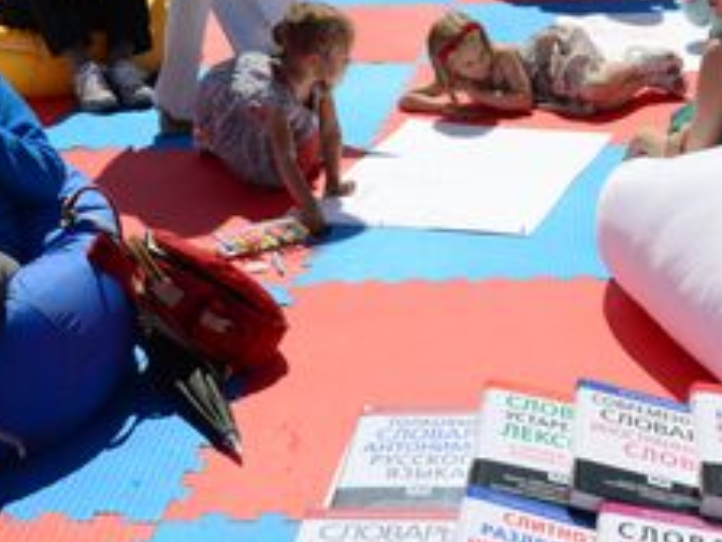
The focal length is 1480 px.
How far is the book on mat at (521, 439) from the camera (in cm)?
196.8
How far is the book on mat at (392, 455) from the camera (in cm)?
202.1
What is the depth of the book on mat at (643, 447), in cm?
195.7
